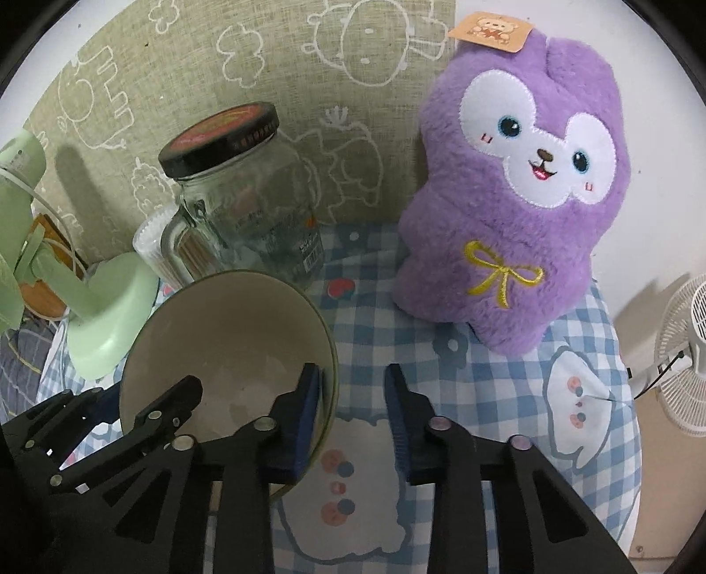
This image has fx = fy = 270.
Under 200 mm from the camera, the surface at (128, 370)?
yes

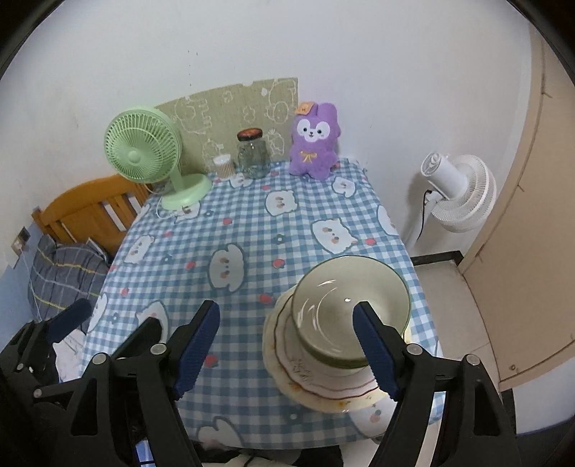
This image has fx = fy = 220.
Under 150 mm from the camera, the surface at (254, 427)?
no

